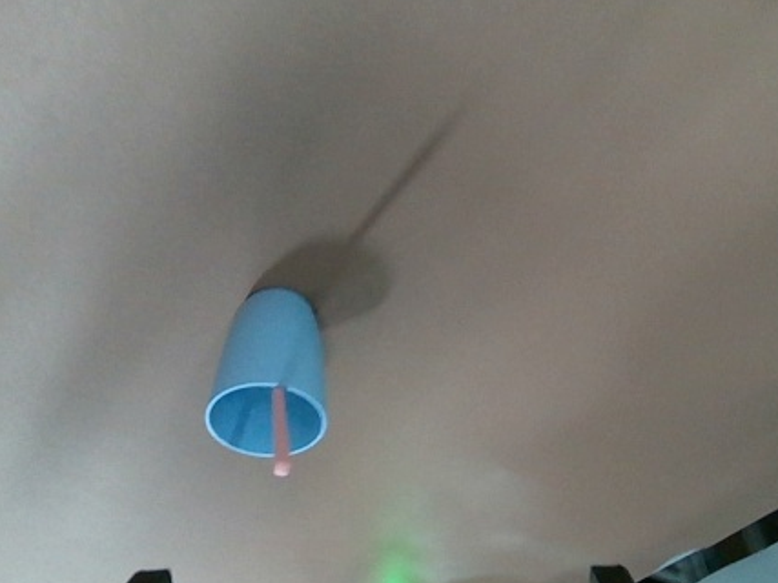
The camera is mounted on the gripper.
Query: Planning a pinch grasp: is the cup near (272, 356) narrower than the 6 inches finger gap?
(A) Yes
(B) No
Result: (A) Yes
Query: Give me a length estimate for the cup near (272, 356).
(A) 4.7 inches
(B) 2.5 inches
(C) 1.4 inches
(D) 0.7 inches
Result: (A) 4.7 inches
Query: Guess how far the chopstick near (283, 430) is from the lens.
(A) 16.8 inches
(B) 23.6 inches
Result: (A) 16.8 inches
